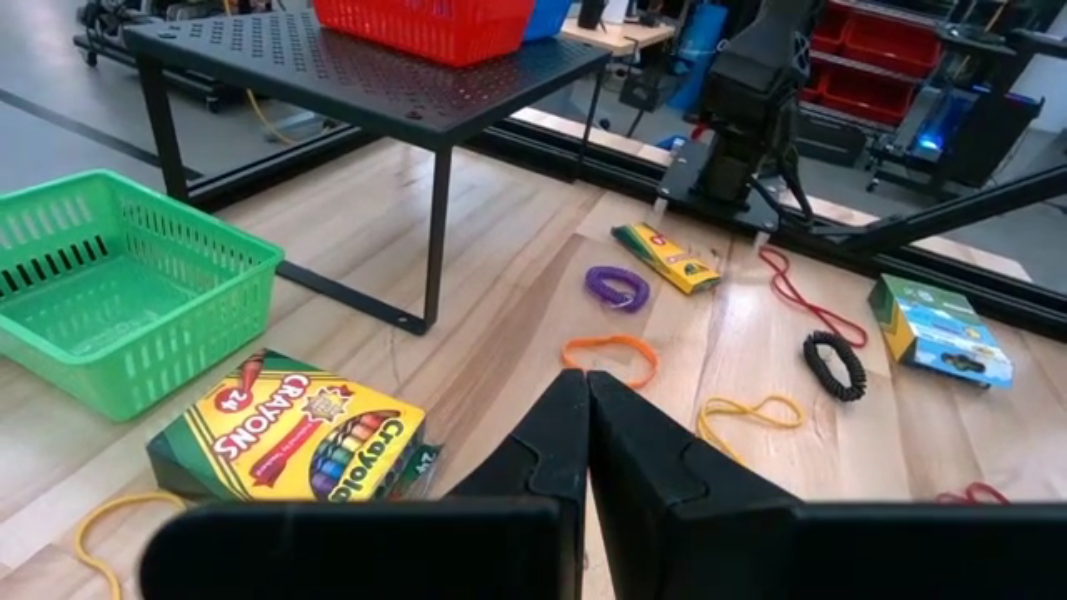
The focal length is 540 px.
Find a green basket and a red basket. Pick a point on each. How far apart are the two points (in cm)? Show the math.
Green basket: at (135, 280), depth ≈ 33.9 cm
Red basket: at (894, 44), depth ≈ 325.7 cm
Offset across the image ≈ 289.7 cm
Depth offset = 325.7 − 33.9 = 291.8 cm
Total distance = √(offset across the image² + depth offset²) = √(289.7² + 291.8²) = 411.2 cm
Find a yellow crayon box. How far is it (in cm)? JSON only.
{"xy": [676, 264], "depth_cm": 46.0}
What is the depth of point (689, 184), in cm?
57.8
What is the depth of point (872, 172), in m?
3.389
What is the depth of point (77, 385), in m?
0.243
